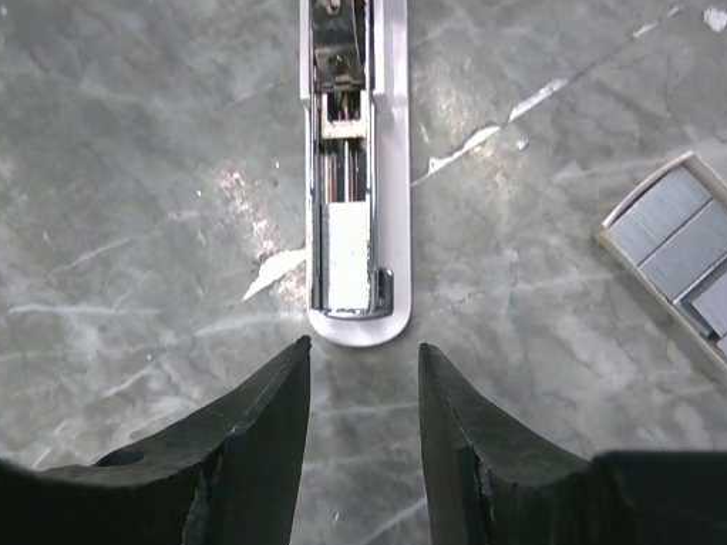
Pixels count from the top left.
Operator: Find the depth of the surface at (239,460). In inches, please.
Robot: ~3.2 inches
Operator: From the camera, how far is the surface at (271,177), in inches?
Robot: ~6.7 inches
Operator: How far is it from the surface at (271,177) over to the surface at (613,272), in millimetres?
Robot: ~103 millimetres
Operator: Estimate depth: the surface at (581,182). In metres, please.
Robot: ~0.155 metres
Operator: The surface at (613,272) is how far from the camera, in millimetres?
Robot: ~152 millimetres
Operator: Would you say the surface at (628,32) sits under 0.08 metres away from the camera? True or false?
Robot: false
